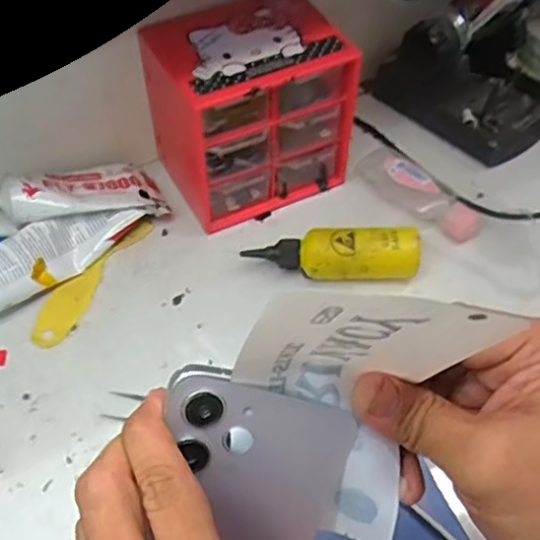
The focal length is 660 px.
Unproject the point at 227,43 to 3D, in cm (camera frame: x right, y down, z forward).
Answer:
(-2.9, -15.3, 44.8)

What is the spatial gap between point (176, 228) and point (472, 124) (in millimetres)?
259

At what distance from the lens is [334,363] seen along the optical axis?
0.820 ft

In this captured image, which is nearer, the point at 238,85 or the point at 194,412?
the point at 194,412

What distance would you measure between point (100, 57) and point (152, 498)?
402 mm

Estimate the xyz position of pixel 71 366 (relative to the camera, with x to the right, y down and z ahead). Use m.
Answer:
(-0.131, 0.063, 0.428)

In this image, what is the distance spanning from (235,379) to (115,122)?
14.25 inches

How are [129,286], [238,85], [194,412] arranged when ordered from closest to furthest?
[194,412]
[238,85]
[129,286]

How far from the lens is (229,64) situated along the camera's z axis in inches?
17.20

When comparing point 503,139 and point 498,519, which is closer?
point 498,519

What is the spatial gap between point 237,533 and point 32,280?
261 mm

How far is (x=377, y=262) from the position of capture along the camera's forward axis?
1.475ft

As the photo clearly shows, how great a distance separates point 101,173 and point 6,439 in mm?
210

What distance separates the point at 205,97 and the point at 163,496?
0.883 feet

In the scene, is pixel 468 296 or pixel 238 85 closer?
pixel 238 85

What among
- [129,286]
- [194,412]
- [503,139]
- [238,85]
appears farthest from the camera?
[503,139]

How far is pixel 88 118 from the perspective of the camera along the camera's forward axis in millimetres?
546

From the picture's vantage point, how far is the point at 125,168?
1.688 ft

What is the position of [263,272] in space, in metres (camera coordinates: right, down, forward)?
(-0.005, 0.002, 0.468)

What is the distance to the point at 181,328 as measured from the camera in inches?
17.58

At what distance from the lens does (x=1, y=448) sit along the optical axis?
0.395 m

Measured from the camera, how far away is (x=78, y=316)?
455 millimetres

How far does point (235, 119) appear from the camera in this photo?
0.461 m
